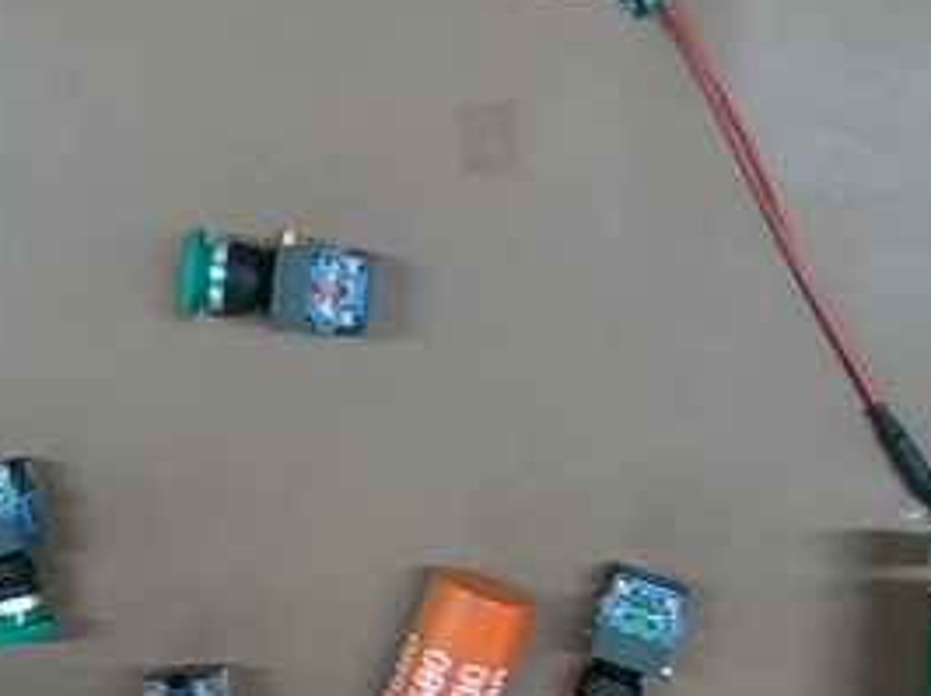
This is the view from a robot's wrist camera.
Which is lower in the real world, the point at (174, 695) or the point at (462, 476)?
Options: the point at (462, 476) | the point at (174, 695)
the point at (462, 476)
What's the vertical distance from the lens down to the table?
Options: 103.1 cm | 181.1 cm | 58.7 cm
58.7 cm
